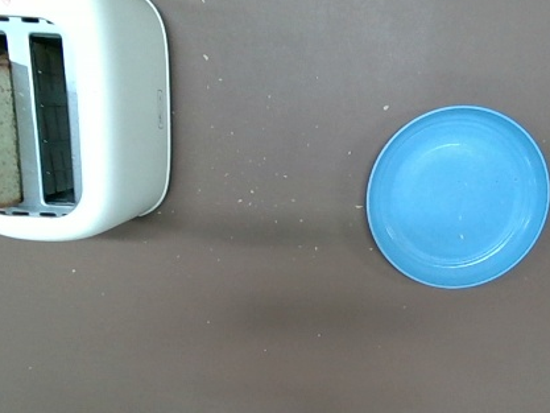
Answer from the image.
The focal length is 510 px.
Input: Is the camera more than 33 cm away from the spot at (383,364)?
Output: yes
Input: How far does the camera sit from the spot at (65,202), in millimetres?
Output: 447 mm
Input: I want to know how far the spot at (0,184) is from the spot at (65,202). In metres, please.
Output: 0.050 m
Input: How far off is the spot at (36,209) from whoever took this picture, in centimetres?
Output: 44.1 cm
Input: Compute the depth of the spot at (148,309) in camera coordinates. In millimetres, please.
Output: 618 mm
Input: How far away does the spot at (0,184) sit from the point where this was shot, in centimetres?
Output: 41.2 cm
